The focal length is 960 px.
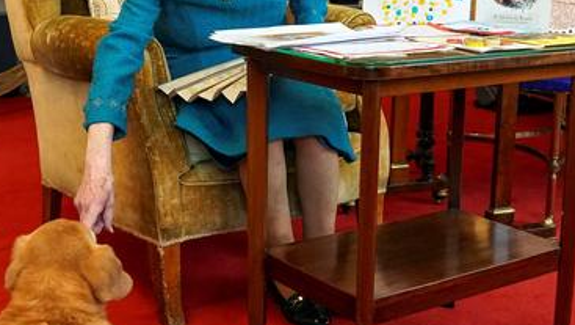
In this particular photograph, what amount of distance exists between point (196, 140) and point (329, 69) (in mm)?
593

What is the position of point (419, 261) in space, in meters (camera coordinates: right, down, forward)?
(0.26, 0.20, 1.92)

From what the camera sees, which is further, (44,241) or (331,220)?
(331,220)

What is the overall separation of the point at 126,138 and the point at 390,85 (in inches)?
30.7

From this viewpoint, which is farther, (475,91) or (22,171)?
(475,91)

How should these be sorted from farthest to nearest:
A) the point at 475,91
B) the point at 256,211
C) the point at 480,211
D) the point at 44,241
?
the point at 475,91 → the point at 480,211 → the point at 256,211 → the point at 44,241

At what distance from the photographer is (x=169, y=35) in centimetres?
225

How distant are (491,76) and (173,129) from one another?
0.74 metres

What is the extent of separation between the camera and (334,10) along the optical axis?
2.62m

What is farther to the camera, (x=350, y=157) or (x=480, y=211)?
(x=480, y=211)

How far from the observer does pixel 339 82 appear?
5.44ft

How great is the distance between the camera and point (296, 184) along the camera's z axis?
226 cm

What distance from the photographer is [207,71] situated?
2.17 m

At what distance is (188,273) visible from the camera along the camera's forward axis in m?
2.56

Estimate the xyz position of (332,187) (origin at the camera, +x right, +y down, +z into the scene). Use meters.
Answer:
(0.10, 0.06, 2.20)

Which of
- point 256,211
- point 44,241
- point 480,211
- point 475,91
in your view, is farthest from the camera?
point 475,91

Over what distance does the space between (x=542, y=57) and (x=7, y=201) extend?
1952 millimetres

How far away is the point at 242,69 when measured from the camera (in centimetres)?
217

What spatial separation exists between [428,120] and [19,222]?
144 cm

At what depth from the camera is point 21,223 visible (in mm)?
2916

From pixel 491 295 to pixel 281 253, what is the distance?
0.72 meters

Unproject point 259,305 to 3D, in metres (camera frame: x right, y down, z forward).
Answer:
(-0.06, 0.30, 2.01)

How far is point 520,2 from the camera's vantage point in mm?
2274
